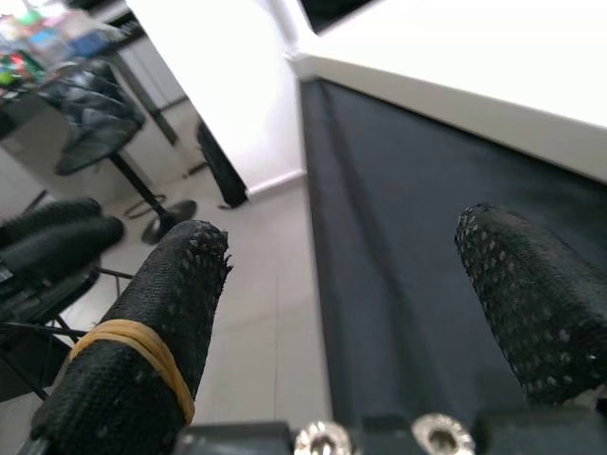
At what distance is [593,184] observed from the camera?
7.47 inches

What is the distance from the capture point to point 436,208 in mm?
228

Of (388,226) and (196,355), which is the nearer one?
(196,355)

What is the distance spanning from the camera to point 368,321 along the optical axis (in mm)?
190

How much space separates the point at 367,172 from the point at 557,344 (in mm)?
232

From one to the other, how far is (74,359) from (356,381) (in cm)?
13.2

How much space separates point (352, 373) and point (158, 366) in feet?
0.417

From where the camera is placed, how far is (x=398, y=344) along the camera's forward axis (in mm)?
173

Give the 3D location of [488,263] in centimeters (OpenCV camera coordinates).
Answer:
(4.1, 0.9, 8.5)

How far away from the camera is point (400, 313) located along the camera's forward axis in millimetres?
185

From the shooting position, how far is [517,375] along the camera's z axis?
0.076m

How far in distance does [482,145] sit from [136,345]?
245 mm

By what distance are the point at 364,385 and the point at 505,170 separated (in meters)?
0.148

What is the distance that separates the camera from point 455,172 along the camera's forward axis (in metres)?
0.241

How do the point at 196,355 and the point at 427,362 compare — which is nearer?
the point at 196,355

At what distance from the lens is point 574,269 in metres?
0.066

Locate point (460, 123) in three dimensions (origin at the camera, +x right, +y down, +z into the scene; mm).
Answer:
(106, -69, 264)

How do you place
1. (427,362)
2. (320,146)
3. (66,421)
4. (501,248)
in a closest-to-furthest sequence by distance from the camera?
(66,421)
(501,248)
(427,362)
(320,146)

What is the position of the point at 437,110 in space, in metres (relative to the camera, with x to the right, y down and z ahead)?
(0.098, -0.084, 0.286)

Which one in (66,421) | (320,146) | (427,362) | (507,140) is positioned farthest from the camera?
(320,146)

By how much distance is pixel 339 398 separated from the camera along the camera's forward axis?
0.553 feet

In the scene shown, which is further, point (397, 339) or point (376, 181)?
point (376, 181)
